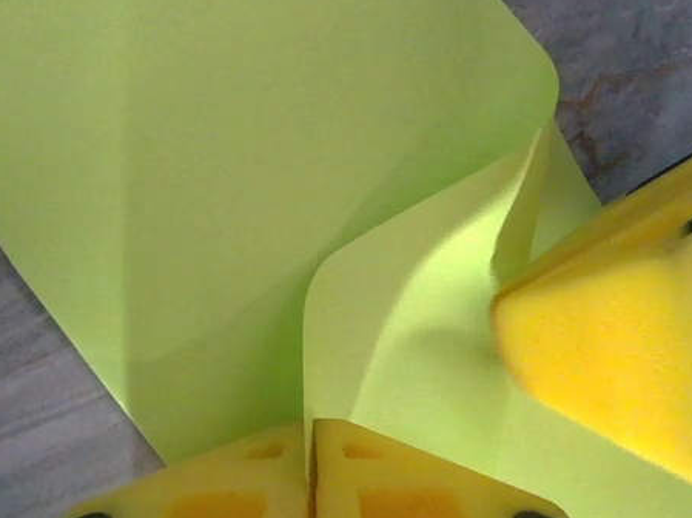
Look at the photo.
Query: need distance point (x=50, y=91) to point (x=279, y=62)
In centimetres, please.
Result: 3.4cm
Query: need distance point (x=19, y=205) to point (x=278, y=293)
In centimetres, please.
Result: 3.8cm
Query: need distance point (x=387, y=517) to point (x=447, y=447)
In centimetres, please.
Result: 3.8cm
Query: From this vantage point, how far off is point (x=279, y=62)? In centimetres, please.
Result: 9.1cm
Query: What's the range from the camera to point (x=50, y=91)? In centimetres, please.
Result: 7.4cm
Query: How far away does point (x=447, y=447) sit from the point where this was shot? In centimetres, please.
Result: 10.9cm
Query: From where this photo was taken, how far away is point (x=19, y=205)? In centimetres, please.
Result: 7.3cm
